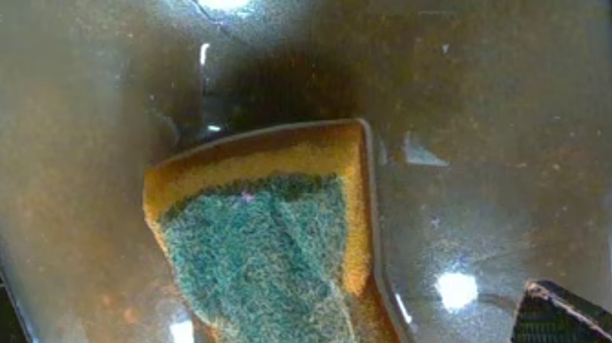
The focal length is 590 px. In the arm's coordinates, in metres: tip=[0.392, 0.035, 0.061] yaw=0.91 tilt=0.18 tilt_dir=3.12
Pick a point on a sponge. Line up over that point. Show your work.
Sponge: at (258, 201)
Where the gripper would land: (245, 208)
Gap right in the picture: about 0.003 m
Gap up in the picture: about 0.001 m
Picture right, in the arm's axes = (cos(yaw), sin(yaw)) = (cos(0.91), sin(0.91)) = (0.614, 0.790)
Picture up, in the arm's axes = (-sin(yaw), cos(yaw)) = (-0.790, 0.614)
Move = gap right * picture right + gap up * picture up = 0.003 * (0.614, 0.790) + 0.001 * (-0.790, 0.614) = (0.001, 0.003) m
Goal = tip + move = (0.392, 0.035) + (0.001, 0.003) = (0.393, 0.038) m
Length of the move = sqrt(0.001^2 + 0.003^2) = 0.003 m
Lined up before the move (within 0.02 m)? 0.003 < 0.02, so yes
